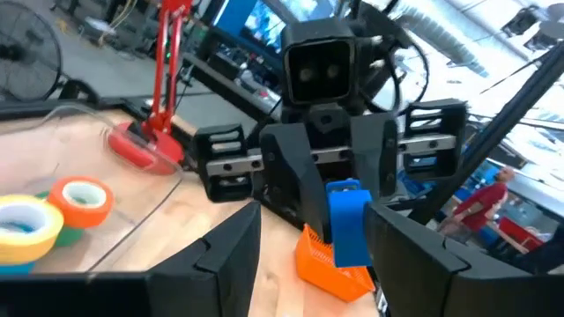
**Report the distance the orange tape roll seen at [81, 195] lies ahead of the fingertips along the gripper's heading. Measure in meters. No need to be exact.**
0.19 metres

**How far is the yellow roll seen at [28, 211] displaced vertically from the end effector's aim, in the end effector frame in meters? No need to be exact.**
down 0.08 metres

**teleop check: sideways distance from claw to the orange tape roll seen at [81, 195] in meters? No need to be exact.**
left 0.24 metres

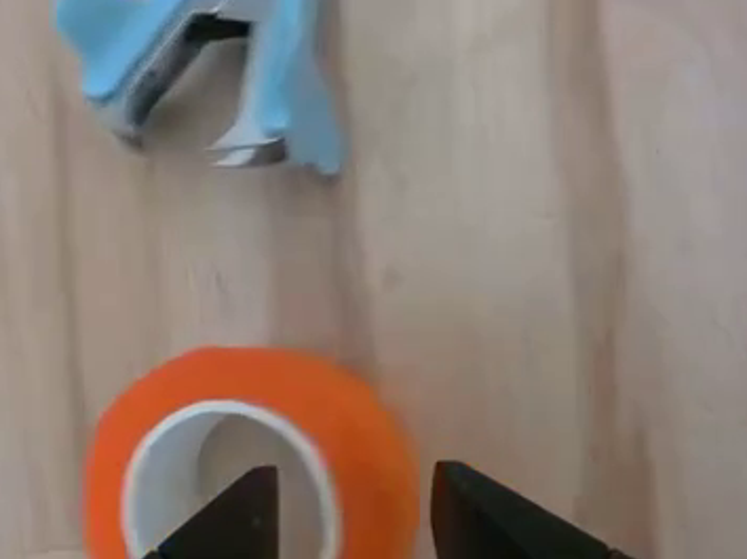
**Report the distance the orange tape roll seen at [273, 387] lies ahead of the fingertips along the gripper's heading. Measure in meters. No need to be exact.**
0.02 metres

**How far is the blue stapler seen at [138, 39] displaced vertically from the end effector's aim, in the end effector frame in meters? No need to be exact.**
up 0.07 metres

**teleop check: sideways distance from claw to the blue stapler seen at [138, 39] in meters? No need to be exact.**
left 0.04 metres

